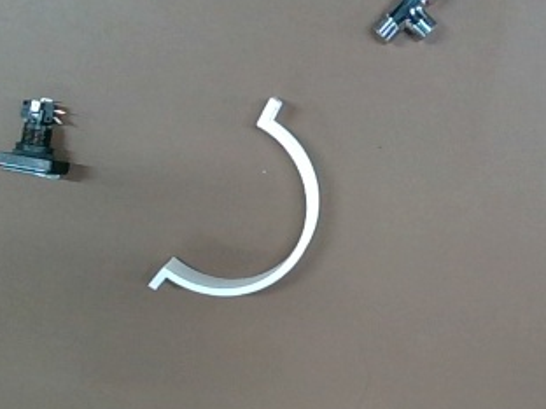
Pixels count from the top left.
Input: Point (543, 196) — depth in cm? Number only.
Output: 54.3
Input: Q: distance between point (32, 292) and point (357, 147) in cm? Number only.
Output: 32.2
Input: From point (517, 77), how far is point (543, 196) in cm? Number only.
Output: 10.1
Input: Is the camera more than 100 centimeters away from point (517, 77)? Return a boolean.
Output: false
